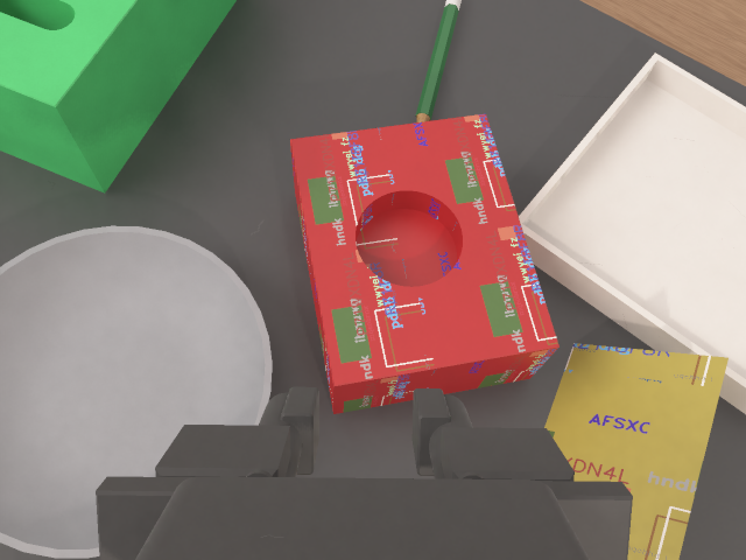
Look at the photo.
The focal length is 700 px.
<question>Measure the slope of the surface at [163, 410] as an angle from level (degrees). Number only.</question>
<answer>0</answer>
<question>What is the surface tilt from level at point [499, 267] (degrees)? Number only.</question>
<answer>0</answer>
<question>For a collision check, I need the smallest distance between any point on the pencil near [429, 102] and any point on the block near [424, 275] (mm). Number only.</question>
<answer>22</answer>
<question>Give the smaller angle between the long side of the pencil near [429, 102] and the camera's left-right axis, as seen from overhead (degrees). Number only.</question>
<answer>76</answer>
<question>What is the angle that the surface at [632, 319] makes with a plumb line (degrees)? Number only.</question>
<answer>0</answer>
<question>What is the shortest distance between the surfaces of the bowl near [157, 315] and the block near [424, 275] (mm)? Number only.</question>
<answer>22</answer>
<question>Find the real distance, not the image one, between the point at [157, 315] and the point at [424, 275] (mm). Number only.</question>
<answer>123</answer>
